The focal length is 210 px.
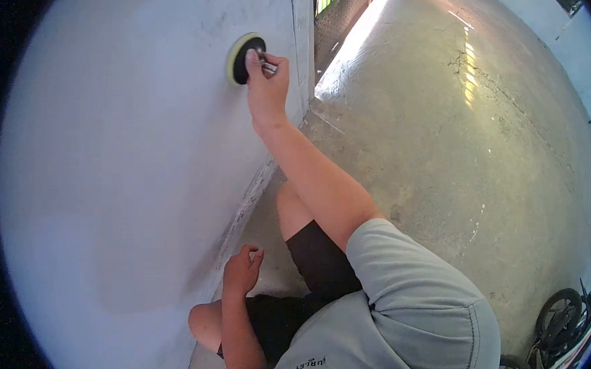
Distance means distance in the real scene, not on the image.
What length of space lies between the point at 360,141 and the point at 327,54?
401mm

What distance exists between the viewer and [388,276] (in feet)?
0.65

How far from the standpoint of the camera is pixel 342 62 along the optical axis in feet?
2.81

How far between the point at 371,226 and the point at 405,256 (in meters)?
0.08

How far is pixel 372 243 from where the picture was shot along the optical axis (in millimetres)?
251

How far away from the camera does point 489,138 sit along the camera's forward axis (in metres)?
0.71

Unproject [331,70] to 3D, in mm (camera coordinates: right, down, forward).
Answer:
(154, -525, 852)

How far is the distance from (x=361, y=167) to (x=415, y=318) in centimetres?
69.9

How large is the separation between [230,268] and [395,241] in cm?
35.4

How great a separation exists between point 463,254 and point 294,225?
0.84 meters

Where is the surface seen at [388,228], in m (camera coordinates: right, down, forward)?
(0.129, 0.062, 0.266)

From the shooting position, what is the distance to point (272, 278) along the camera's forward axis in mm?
765

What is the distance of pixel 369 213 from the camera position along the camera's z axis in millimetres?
314

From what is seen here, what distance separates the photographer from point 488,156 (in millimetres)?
708

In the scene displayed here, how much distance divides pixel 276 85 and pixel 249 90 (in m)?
0.04

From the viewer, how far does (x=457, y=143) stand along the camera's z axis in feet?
2.46

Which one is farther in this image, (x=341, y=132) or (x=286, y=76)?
(x=341, y=132)

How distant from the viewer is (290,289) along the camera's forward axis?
71.6 cm

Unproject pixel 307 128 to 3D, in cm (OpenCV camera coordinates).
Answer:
(4.4, -22.6, 82.6)
